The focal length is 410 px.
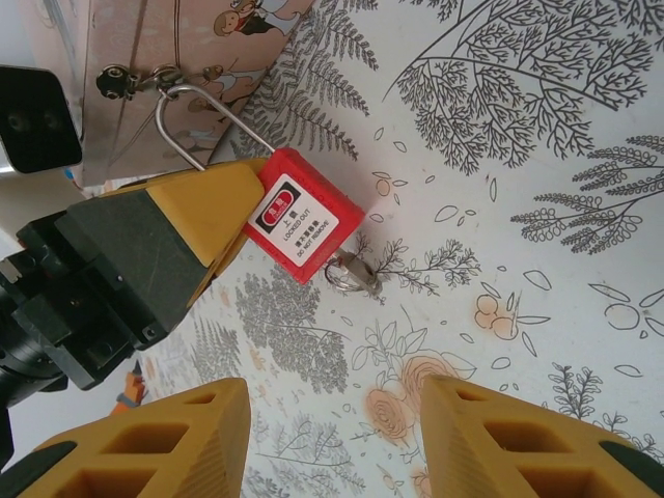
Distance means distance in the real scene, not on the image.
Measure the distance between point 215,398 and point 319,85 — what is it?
15.0 cm

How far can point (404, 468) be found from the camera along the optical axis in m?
0.206

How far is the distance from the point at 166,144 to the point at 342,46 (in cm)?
12.8

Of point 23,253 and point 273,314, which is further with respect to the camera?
point 273,314

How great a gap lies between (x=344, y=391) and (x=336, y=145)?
0.446 ft

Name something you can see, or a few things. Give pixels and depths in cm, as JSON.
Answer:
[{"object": "red padlock", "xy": [304, 228], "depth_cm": 16.7}, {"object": "key", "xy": [353, 274], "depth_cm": 19.3}]

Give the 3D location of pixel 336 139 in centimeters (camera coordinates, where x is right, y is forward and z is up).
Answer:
(0.2, 18.6, 4.9)

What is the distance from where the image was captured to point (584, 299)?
0.119 meters

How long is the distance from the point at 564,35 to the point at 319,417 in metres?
0.238

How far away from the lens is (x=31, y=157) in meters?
0.172

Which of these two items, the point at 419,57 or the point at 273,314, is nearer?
the point at 419,57

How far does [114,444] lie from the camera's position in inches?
2.57

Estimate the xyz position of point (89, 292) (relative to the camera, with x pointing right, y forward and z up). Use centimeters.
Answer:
(-9.8, 16.3, -1.8)

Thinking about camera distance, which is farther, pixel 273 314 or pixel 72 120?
pixel 273 314

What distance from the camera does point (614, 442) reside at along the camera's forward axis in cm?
6.3

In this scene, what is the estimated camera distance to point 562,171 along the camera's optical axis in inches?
4.55

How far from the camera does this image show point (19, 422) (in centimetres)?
68.7

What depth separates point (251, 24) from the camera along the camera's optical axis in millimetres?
172
